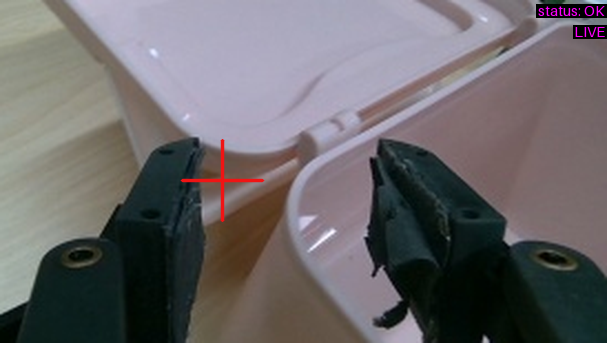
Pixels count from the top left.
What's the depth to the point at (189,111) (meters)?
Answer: approximately 0.157 meters
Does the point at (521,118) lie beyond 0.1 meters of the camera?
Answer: yes
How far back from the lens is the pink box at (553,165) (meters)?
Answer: approximately 0.289 meters
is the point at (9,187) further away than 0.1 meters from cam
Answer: yes
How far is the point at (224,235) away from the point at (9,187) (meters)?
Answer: approximately 0.115 meters
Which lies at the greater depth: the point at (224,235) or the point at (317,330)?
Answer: the point at (224,235)
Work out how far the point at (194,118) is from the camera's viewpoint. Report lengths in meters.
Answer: approximately 0.151 meters
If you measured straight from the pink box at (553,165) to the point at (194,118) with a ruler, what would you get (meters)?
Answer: approximately 0.223 meters
